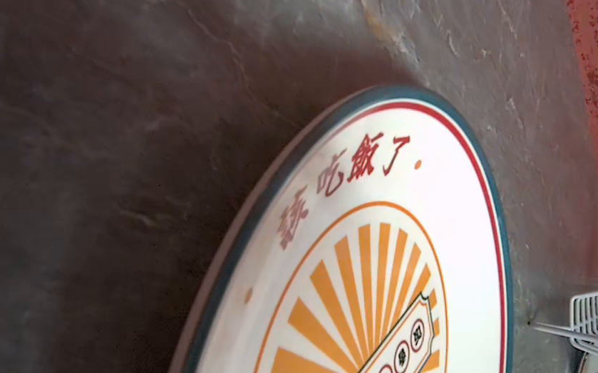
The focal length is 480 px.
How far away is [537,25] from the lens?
34.1cm

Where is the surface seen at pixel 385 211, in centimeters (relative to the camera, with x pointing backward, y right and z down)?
(-16.8, 3.1, 0.9)

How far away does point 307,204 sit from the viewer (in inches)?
5.00

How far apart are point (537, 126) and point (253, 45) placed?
0.29 metres

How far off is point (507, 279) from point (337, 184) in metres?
0.13

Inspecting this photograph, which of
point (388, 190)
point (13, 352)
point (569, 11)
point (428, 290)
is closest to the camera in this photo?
point (13, 352)

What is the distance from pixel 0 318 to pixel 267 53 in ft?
0.28

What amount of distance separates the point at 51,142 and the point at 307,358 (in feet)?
0.28

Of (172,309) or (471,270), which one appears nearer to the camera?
(172,309)

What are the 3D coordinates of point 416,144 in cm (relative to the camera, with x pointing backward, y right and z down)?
(-16.7, 4.2, -1.3)

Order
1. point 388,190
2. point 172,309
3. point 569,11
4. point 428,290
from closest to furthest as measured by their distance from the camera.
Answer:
point 172,309
point 388,190
point 428,290
point 569,11

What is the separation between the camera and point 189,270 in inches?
4.52

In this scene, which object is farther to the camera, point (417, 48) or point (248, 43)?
point (417, 48)

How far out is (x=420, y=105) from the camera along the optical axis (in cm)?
15.2

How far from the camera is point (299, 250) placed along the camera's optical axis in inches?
5.20

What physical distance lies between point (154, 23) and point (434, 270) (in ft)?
0.47

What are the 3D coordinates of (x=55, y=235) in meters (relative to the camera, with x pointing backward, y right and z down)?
(-0.092, -0.045, 0.009)

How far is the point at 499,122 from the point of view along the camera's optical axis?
28.3cm

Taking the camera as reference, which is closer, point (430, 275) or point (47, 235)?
point (47, 235)

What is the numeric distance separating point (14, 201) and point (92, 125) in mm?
19

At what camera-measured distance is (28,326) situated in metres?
0.09

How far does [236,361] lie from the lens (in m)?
0.11

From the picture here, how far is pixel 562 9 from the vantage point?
39.4cm
